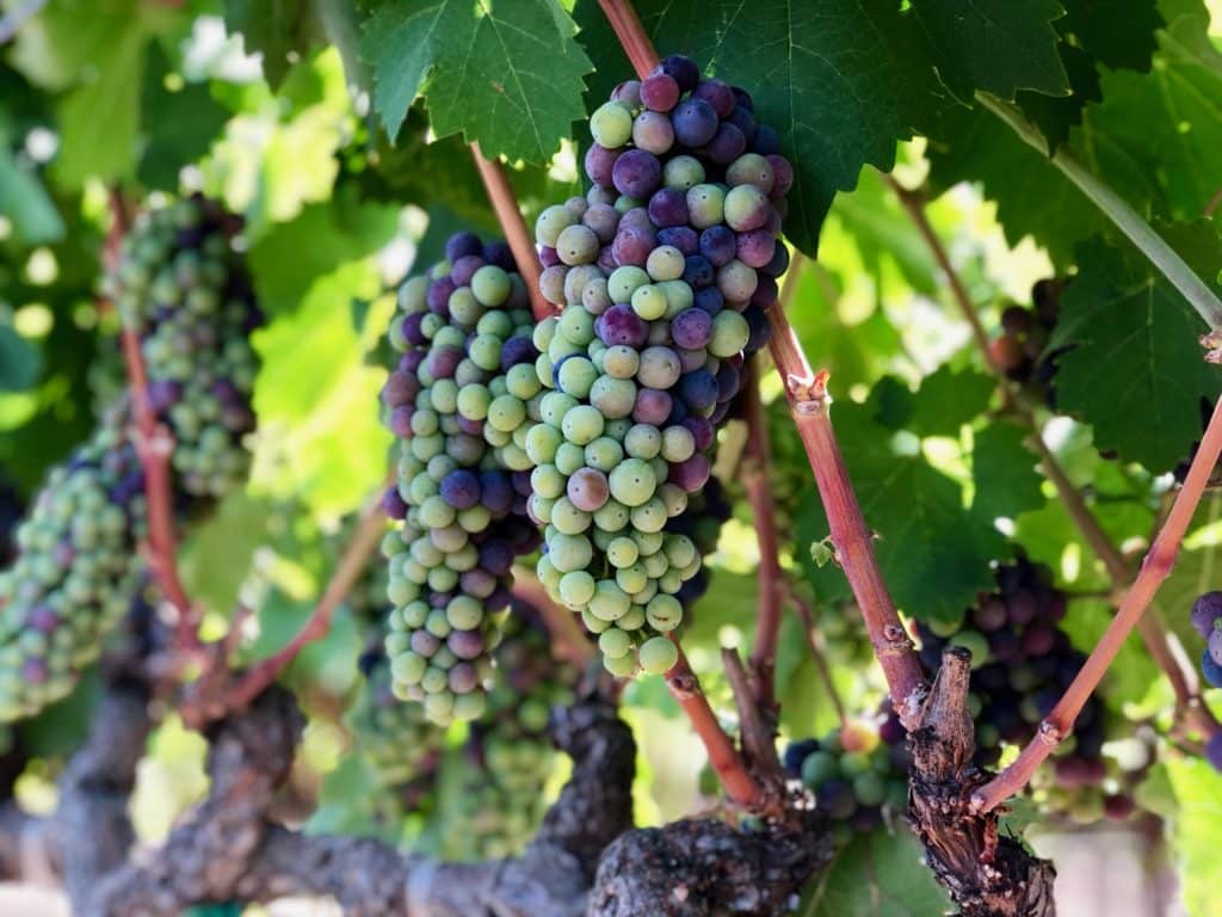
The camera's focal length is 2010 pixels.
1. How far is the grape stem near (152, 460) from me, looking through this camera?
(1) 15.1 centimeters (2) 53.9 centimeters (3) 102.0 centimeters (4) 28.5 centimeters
(3) 102.0 centimeters
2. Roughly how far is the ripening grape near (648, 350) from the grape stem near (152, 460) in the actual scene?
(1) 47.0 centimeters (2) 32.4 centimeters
(1) 47.0 centimeters
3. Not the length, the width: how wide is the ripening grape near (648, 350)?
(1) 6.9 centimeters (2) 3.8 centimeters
(1) 6.9 centimeters
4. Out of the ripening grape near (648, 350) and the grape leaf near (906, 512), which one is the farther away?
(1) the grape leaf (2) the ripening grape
(1) the grape leaf
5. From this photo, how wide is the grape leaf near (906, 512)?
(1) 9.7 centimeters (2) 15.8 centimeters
(1) 9.7 centimeters
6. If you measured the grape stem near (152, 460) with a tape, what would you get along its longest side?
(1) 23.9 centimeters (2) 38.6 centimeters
(1) 23.9 centimeters
